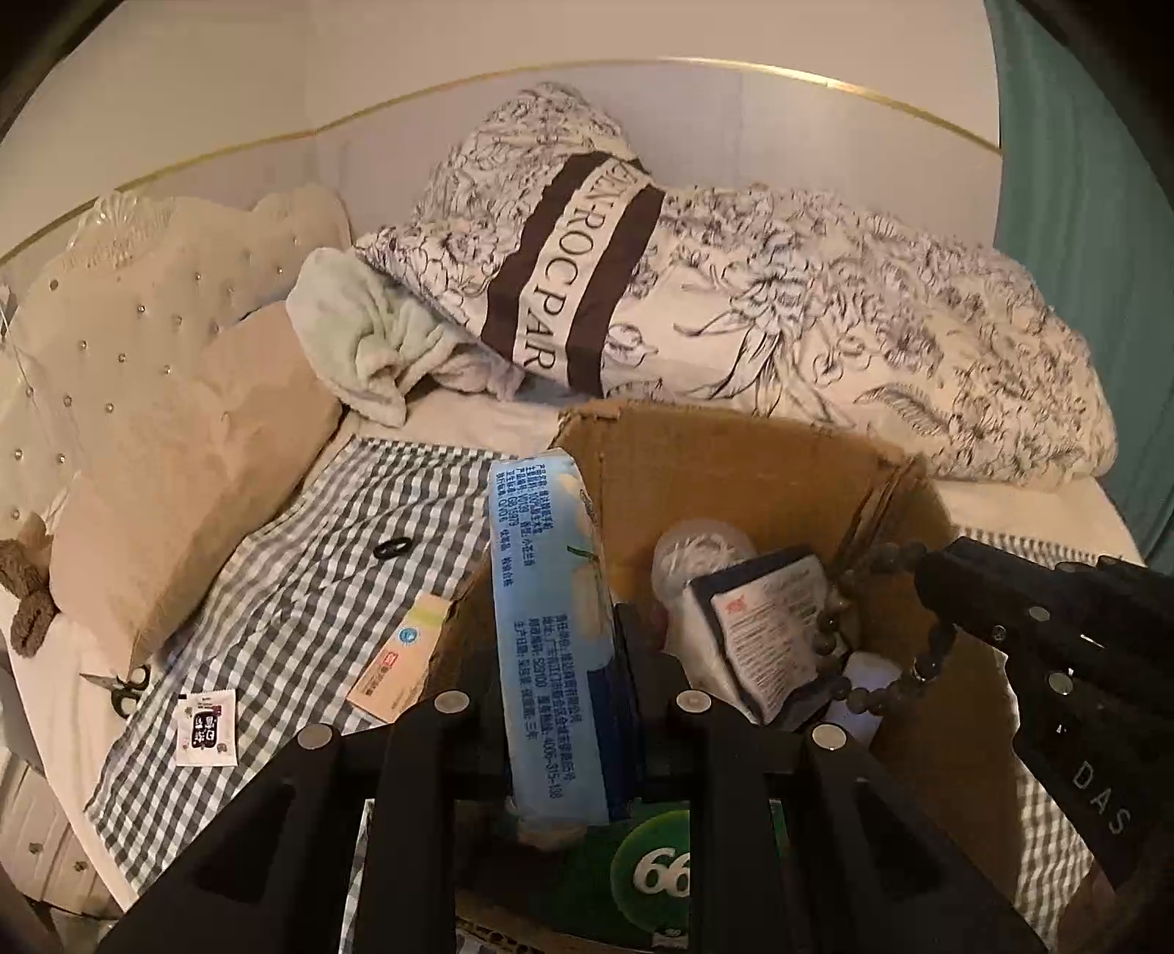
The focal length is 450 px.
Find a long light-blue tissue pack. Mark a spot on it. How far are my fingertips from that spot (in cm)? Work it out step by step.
Where the fingertips would meet: at (568, 621), depth ≈ 13.1 cm
Long light-blue tissue pack: at (564, 677), depth ≈ 6.8 cm
Forward = object depth − fingertip depth = 6.8 − 13.1 = -6.3 cm
Right of the fingertips ≈ -0.1 cm
Down from the fingertips ≈ -0.7 cm
Distance = √(forward² + right² + down²) = √((-6.3)² + (-0.1)² + (-0.7)²) = 6.3 cm
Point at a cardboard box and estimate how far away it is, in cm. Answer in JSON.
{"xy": [658, 465], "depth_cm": 28.5}
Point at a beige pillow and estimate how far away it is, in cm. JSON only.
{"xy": [210, 448], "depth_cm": 36.6}
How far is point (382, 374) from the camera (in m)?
0.513
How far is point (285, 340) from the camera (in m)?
0.491
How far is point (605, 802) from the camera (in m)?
0.061
